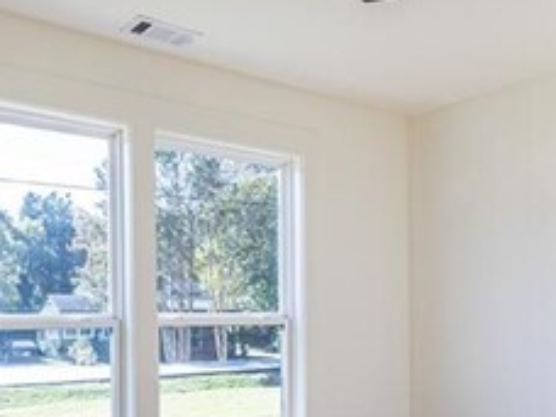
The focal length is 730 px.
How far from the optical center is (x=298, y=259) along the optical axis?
431 cm

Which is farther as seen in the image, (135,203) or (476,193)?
(476,193)

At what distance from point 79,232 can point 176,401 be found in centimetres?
100

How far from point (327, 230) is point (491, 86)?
4.09 feet

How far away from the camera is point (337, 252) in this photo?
446 centimetres

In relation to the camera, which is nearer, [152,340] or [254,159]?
[152,340]

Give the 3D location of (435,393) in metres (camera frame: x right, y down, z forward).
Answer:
(1.02, 1.20, 4.54)

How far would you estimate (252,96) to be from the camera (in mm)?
4179

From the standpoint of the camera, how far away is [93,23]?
3.46 metres

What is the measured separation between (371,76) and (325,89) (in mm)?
322

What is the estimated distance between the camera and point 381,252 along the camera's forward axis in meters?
4.70

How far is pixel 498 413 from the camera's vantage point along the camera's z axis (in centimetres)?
414

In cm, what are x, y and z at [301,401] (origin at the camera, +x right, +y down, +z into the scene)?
(14, 114, 418)

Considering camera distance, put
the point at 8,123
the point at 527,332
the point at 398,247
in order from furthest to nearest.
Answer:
the point at 398,247 → the point at 527,332 → the point at 8,123

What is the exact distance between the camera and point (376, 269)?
4657mm

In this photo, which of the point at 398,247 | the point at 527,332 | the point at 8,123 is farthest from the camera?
the point at 398,247

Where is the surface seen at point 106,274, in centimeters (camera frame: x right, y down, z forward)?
(-83, 33, 358)

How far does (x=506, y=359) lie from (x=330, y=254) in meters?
1.21

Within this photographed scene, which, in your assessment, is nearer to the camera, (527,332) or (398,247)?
(527,332)

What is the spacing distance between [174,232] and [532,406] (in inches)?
87.3

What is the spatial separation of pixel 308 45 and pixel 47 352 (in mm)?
1922

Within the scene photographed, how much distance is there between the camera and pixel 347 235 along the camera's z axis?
4525 millimetres

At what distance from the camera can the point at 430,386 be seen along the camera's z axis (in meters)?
4.58
